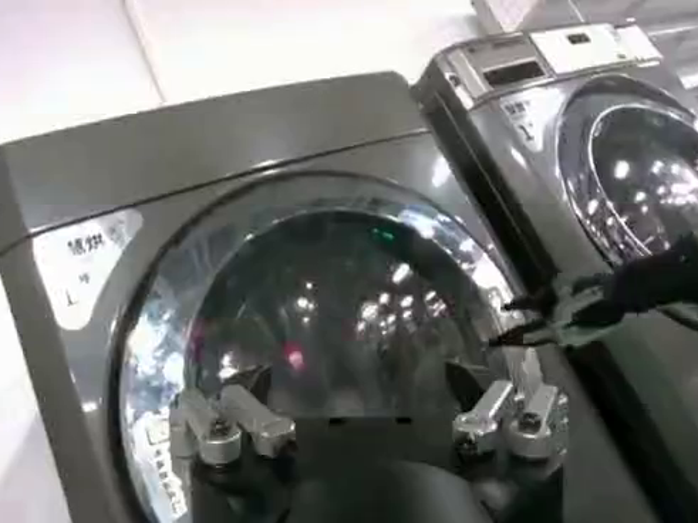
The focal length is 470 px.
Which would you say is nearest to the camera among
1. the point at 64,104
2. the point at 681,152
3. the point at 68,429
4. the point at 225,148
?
the point at 68,429

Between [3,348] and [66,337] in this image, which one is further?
[3,348]

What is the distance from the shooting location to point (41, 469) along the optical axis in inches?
46.69

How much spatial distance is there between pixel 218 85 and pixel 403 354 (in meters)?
1.532

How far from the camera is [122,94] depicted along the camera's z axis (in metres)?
1.675

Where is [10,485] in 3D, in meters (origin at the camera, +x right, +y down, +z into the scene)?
(-0.850, 0.562, 1.150)

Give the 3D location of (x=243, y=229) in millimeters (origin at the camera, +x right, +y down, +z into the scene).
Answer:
(-136, -41, 607)

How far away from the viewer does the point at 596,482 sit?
2.239 feet

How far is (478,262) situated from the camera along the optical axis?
0.699 metres

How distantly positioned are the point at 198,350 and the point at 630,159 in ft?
3.064

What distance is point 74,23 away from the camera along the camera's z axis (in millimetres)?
1725

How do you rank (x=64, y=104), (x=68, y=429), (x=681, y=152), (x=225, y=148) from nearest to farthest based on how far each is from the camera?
1. (x=68, y=429)
2. (x=225, y=148)
3. (x=681, y=152)
4. (x=64, y=104)

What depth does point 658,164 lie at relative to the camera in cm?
100.2

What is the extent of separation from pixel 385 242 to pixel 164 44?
1589mm

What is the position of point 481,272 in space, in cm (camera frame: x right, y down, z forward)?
(19.4, 1.6, 69.5)

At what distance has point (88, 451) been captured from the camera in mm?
482

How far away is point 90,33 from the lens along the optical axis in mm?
1731

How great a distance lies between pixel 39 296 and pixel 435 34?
2.325 metres

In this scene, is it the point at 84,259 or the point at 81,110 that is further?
the point at 81,110

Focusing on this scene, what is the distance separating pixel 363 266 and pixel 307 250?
0.282 feet

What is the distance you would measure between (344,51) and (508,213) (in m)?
1.553

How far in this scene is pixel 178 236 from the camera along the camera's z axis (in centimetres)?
60.0
